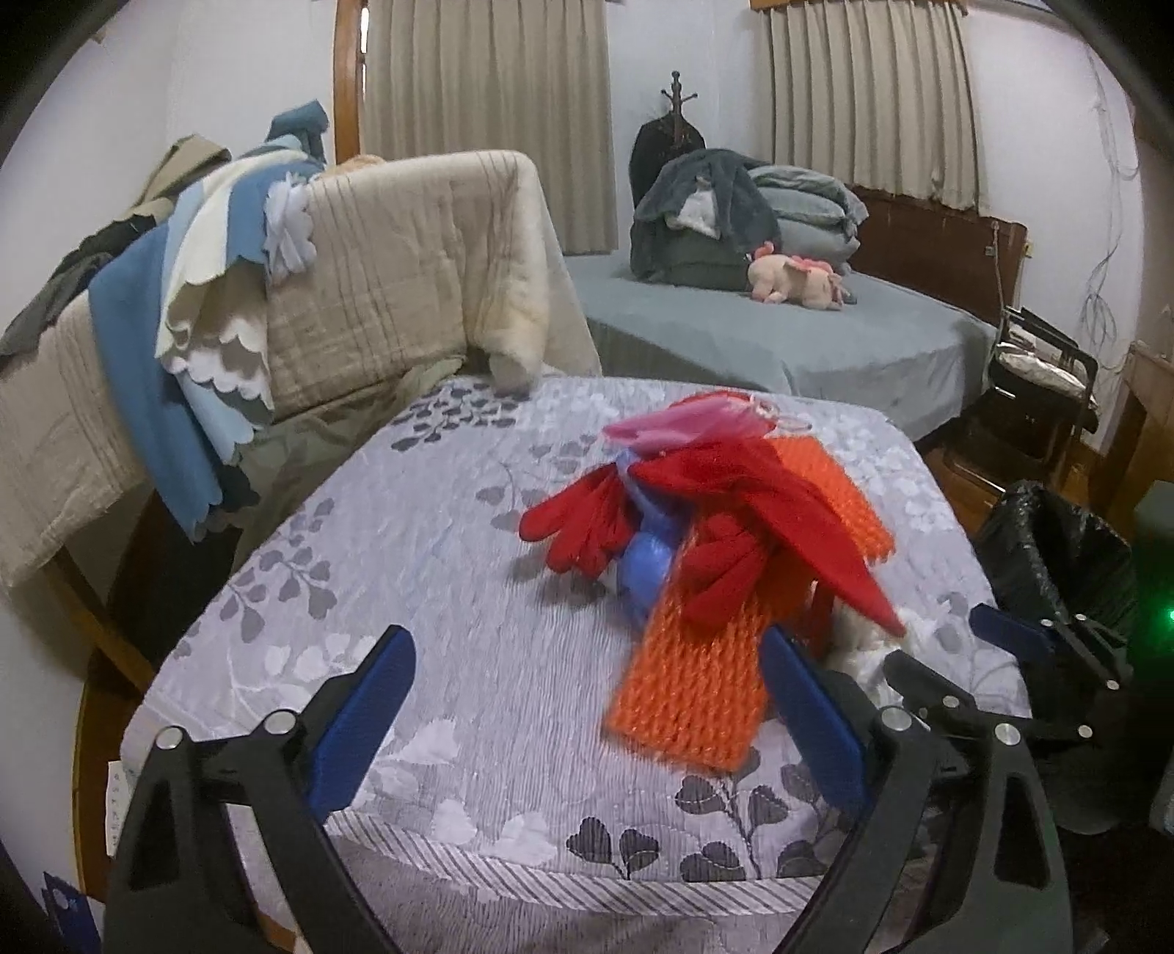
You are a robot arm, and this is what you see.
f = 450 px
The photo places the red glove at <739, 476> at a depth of 7.9 inches.
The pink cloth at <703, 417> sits 9.6 inches from the camera.
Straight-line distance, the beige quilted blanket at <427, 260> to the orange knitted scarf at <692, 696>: 20.6 inches.
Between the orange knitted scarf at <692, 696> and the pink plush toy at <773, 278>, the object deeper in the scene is the pink plush toy.
